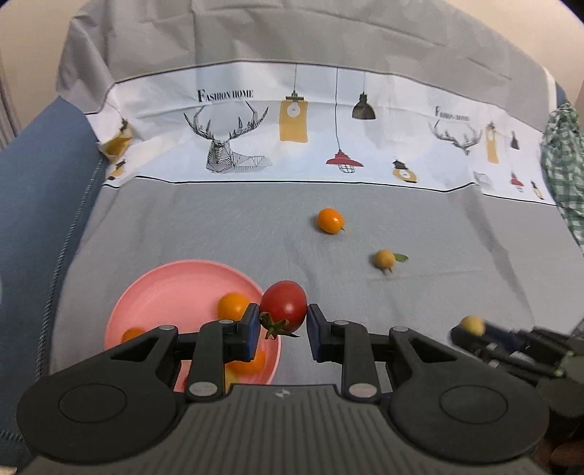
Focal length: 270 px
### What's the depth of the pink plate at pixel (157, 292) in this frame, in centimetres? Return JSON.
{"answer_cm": 30.5}

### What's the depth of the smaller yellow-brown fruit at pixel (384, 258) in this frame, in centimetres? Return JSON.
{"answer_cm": 36.9}

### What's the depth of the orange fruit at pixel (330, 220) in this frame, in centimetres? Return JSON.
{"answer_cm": 40.2}

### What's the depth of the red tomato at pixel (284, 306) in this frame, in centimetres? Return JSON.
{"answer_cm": 14.4}

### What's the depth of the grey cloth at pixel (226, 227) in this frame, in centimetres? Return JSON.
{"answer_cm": 40.2}

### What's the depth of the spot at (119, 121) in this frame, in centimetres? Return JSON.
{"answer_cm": 41.5}

